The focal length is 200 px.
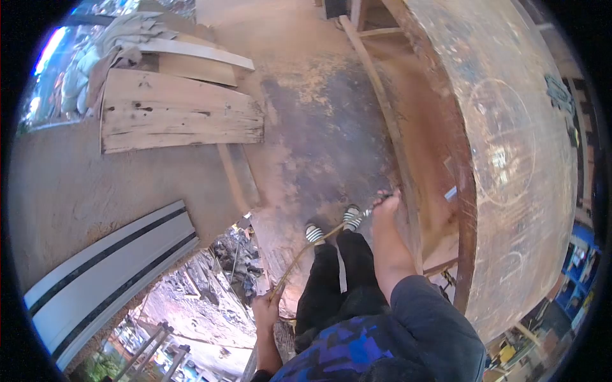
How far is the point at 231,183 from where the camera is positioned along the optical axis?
3.560 feet

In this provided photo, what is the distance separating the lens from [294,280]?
60.60 inches

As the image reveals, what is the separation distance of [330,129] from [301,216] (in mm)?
608

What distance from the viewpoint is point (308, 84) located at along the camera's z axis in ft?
3.665

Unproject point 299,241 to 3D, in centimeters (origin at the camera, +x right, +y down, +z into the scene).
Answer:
(-6.2, 30.1, 140.6)

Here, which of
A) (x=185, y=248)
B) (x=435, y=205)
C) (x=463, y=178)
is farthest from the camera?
(x=435, y=205)

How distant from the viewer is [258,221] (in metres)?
1.417

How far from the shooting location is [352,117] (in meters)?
1.136

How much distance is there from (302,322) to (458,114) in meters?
0.765

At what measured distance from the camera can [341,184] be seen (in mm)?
1263

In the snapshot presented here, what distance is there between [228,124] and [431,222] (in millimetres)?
1465

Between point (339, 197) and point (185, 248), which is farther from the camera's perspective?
point (339, 197)

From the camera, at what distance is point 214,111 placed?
78.4cm

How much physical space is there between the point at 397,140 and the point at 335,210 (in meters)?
0.604

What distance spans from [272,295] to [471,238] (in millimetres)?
594

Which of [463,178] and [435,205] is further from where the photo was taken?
[435,205]

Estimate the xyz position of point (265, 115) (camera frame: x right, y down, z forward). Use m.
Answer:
(-0.285, -0.565, 1.204)

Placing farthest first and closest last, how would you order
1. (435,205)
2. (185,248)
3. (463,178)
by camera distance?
(435,205), (185,248), (463,178)

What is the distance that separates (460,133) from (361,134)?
0.848 m

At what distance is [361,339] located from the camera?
0.269 meters

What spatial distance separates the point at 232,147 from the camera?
116.5cm

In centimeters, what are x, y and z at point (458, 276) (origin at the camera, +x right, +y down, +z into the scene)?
(52.7, 26.7, 49.6)

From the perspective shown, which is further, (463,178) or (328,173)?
(328,173)
